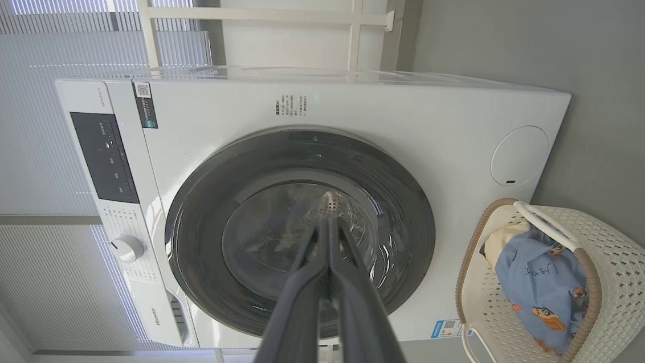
Next, the distance between the surface at (x=194, y=254) and the closed door at (x=195, y=220). Round it. Tell me briefly.

The 3D distance between the surface at (x=194, y=254) and the closed door at (x=195, y=220) comes to 7 centimeters.

Next, the distance between the surface at (x=166, y=187) and the surface at (x=375, y=258). Round it. Tell me briefly.

The 3D distance between the surface at (x=166, y=187) and the surface at (x=375, y=258) comes to 39 centimeters.

Next, the distance between the surface at (x=282, y=108) and the surface at (x=512, y=151). Round it. Tell me briefly.

The 3D distance between the surface at (x=282, y=108) and the surface at (x=512, y=151) comes to 37 centimeters.

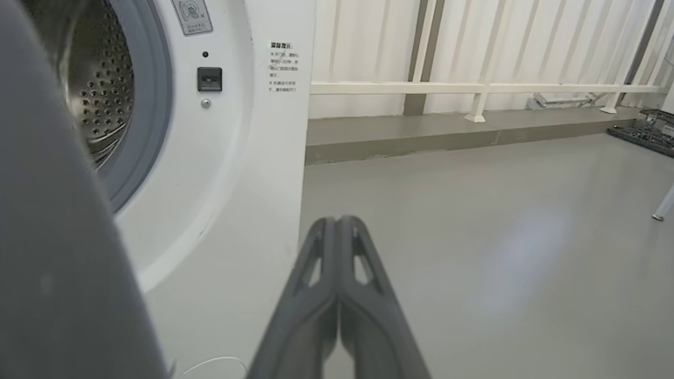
Next, the distance between the white railing at (x=506, y=24) and the surface at (x=565, y=67). Round it. Tell me briefly.

The 3D distance between the white railing at (x=506, y=24) and the surface at (x=565, y=67) comes to 45 centimeters.

Next, the distance between the surface at (x=208, y=264) and the surface at (x=345, y=208). Round it. Tell me briefly.

The 3D distance between the surface at (x=208, y=264) and the surface at (x=345, y=208) comes to 68 centimeters.

Next, the distance between the surface at (x=441, y=284) and the surface at (x=408, y=207). Round it. Tell me briefly.

The 3D distance between the surface at (x=441, y=284) and the surface at (x=408, y=207) comes to 30 centimeters.

